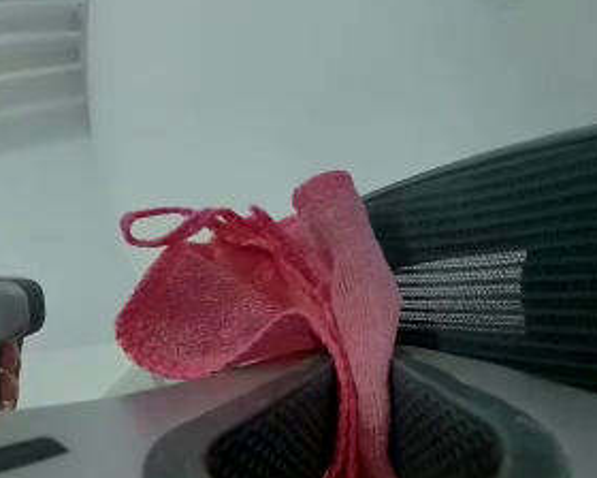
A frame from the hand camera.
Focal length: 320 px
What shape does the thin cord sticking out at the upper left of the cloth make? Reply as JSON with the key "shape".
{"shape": "loop"}

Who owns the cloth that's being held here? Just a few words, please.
Can't tell from the photo.

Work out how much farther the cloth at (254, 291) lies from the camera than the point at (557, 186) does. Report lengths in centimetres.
4.7 cm

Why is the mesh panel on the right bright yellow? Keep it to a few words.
It isn't yellow; it's black.

